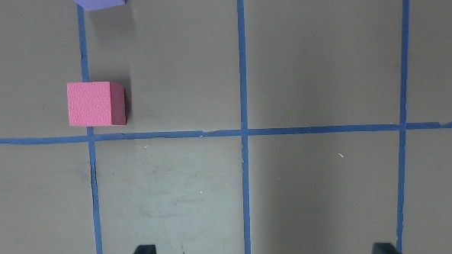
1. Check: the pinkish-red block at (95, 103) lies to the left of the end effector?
Yes.
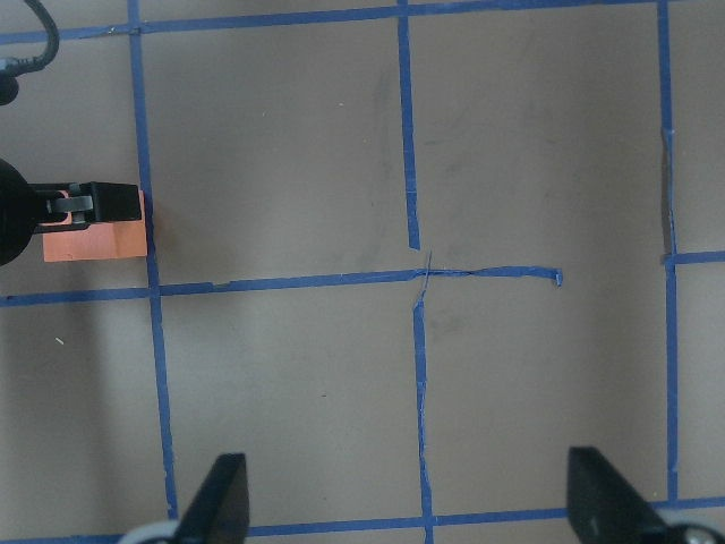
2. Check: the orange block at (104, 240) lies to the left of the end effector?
Yes.
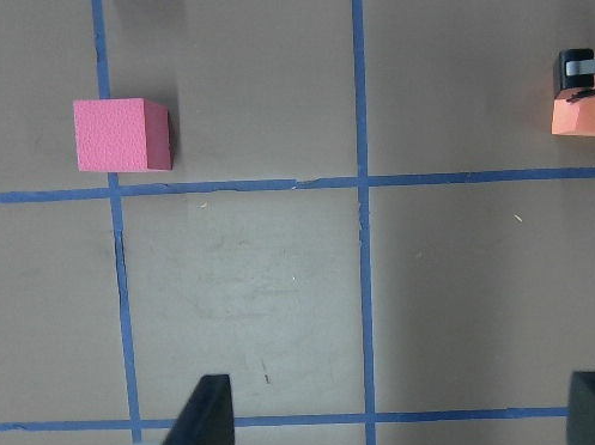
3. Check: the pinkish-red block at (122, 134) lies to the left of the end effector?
Yes.
